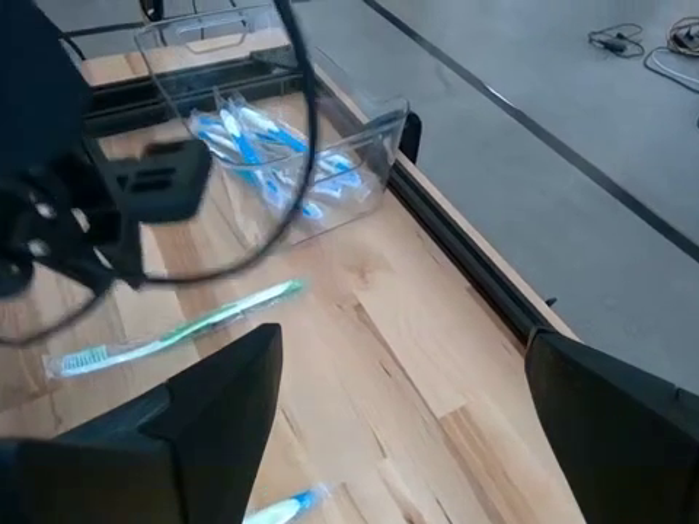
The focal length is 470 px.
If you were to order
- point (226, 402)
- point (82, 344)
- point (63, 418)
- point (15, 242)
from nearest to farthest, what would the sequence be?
point (226, 402) → point (15, 242) → point (63, 418) → point (82, 344)

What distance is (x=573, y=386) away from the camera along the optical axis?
8.5cm

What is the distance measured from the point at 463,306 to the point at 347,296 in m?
0.098

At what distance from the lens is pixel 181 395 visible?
7.0 cm

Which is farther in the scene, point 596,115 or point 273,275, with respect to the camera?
point 596,115

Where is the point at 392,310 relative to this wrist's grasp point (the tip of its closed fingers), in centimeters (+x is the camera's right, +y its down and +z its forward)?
(2.2, 2.1, 28.2)

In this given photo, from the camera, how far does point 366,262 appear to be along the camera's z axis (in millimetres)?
423

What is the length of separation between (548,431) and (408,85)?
7.722ft

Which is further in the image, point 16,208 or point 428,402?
point 428,402

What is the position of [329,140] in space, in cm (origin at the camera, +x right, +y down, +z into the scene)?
(-2.2, -13.6, 53.1)

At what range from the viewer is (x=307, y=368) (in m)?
0.353

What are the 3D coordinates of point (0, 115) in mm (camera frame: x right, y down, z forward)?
(-113, -48, 156)

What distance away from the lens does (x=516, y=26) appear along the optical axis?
2750mm

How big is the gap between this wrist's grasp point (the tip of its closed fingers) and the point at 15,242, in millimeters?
185

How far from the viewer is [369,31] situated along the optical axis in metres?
2.621

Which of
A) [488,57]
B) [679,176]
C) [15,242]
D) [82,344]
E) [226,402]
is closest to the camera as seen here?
[226,402]

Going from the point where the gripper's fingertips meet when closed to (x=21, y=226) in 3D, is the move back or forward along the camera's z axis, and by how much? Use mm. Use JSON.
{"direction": "forward", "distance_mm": 100}

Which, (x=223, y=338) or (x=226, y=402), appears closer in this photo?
(x=226, y=402)

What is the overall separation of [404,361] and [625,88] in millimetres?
2588

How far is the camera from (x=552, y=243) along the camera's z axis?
1604mm

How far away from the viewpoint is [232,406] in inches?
3.00

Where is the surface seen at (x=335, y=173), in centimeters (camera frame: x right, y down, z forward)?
(-1.2, -7.9, 42.5)

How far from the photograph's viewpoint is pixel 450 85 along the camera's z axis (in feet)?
7.478

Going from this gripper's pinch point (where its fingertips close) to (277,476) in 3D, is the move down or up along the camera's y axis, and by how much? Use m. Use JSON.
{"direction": "down", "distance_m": 0.118}

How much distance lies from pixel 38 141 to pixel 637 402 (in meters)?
0.191

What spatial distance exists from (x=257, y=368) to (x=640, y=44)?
3338mm

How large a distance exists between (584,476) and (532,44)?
117.38 inches
